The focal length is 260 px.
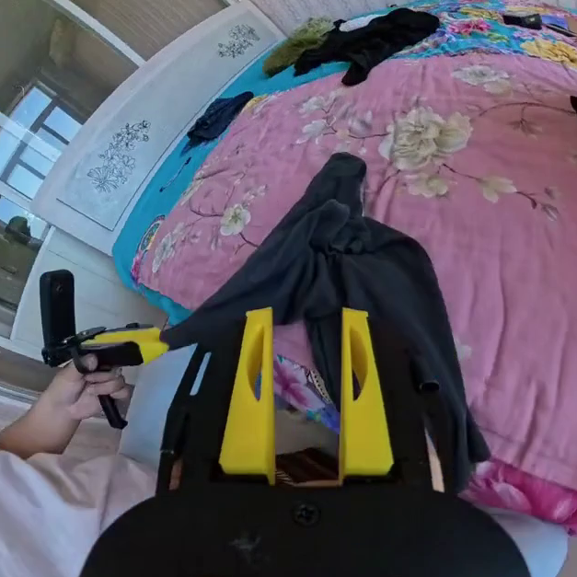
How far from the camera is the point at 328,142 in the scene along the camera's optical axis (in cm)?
52.6

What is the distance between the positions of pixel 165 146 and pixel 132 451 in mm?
1415

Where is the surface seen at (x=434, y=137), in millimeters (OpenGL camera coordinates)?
(252, 273, -368)

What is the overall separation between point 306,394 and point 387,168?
397 mm

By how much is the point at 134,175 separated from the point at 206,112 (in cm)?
48.5

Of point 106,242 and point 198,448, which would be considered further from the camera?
point 106,242

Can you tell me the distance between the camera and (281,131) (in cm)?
65.9

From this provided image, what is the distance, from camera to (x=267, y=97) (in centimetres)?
91.6

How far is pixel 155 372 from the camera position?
1.555ft

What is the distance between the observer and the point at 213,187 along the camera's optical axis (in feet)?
2.34

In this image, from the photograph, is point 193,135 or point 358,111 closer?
point 358,111

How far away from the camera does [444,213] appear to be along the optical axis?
299 millimetres

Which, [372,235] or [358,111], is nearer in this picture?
[372,235]

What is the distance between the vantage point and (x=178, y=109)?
3.911 ft

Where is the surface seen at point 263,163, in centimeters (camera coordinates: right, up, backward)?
(-6.6, 31.8, -61.6)

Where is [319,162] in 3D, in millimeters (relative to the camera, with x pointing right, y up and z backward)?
(63, 269, -512)

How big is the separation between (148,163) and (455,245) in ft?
4.73

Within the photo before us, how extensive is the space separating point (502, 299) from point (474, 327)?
0.05 metres

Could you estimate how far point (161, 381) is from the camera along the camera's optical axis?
1.494 ft

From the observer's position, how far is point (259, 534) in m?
0.04

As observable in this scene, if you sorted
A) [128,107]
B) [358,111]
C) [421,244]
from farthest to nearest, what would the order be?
[128,107]
[358,111]
[421,244]

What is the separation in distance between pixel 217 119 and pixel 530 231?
1194 millimetres

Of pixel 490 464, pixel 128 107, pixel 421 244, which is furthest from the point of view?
pixel 128 107
